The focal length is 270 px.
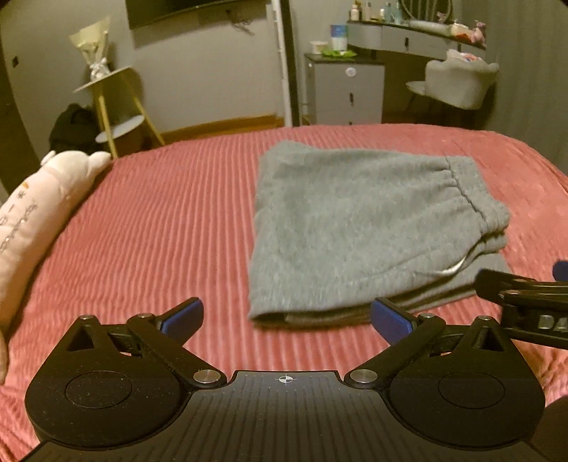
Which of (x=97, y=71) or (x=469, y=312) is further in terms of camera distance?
(x=97, y=71)

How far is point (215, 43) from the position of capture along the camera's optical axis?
5.000ft

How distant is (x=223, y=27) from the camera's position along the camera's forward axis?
4.732ft

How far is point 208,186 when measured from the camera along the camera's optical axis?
1.551 feet

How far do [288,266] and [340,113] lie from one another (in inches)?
59.87

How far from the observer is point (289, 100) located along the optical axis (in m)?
1.604

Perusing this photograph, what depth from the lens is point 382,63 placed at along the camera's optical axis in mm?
1288

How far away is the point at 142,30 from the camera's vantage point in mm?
1331

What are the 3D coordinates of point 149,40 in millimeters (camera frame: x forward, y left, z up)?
(1409, 1024, 1480)

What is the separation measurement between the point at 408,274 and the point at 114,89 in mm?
2305

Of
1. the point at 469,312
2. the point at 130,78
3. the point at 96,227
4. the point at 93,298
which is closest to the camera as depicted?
the point at 469,312

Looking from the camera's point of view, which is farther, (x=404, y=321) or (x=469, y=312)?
(x=469, y=312)

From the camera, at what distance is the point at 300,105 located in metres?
1.664

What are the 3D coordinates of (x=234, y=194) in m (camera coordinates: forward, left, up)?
(0.441, 0.087, 0.073)

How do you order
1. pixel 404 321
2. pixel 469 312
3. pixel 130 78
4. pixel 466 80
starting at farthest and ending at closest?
pixel 130 78, pixel 466 80, pixel 469 312, pixel 404 321

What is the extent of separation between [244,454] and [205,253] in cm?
33.2

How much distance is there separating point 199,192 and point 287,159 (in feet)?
0.640

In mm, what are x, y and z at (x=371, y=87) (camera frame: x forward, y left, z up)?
(1391, -520, 916)

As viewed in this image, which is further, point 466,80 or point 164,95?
point 164,95

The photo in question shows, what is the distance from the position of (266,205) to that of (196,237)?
140mm

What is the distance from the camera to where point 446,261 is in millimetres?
237

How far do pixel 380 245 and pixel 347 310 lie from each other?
78 millimetres

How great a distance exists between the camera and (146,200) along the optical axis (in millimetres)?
471
